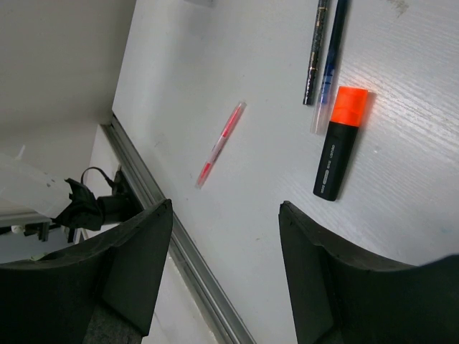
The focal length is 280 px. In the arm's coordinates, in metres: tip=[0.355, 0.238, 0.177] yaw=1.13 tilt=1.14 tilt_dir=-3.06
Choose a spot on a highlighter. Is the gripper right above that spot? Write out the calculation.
Highlighter: pixel (351, 99)
Where the gripper would land: (358, 196)
Gap right in the image ≈ 0.003 m
Gap up in the image ≈ 0.084 m
Image right, in the arm's axes = (cos(yaw), sin(yaw)) = (cos(1.13), sin(1.13)) = (0.427, 0.904)
Image up, in the arm's axes = (-sin(yaw), cos(yaw)) = (-0.904, 0.427)
Move = gap right × image right + gap up × image up = 0.003 × (0.427, 0.904) + 0.084 × (-0.904, 0.427) = (-0.075, 0.039) m
New position = tip + move = (0.355, 0.238) + (-0.075, 0.039) = (0.280, 0.277) m
Length of the move = √((-0.075)² + 0.039²) = 0.085 m
Lined up (within 0.02 m)? 0.085 ≥ 0.02, so no
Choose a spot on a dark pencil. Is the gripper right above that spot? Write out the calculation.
Dark pencil: pixel (308, 99)
Where the gripper would land: (358, 196)
Gap right in the image ≈ -0.045 m
Gap up in the image ≈ 0.096 m
Image right, in the arm's axes = (cos(yaw), sin(yaw)) = (cos(1.13), sin(1.13)) = (0.427, 0.904)
Image up, in the arm's axes = (-sin(yaw), cos(yaw)) = (-0.904, 0.427)
Move = gap right × image right + gap up × image up = -0.045 × (0.427, 0.904) + 0.096 × (-0.904, 0.427) = (-0.106, 0.000) m
New position = tip + move = (0.355, 0.238) + (-0.106, 0.000) = (0.249, 0.238) m
Length of the move = √((-0.106)² + 0.000²) = 0.106 m
Lined up (within 0.02 m)? 0.106 ≥ 0.02, so no
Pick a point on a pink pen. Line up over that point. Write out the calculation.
Pink pen: pixel (239, 109)
Where the gripper would land: (358, 196)
Gap right in the image ≈ -0.151 m
Gap up in the image ≈ 0.107 m
Image right, in the arm's axes = (cos(yaw), sin(yaw)) = (cos(1.13), sin(1.13)) = (0.427, 0.904)
Image up, in the arm's axes = (-sin(yaw), cos(yaw)) = (-0.904, 0.427)
Move = gap right × image right + gap up × image up = -0.151 × (0.427, 0.904) + 0.107 × (-0.904, 0.427) = (-0.161, -0.091) m
New position = tip + move = (0.355, 0.238) + (-0.161, -0.091) = (0.194, 0.147) m
Length of the move = √((-0.161)² + (-0.091)²) = 0.185 m
Lined up before moving (within 0.02 m)? 0.185 ≥ 0.02, so no
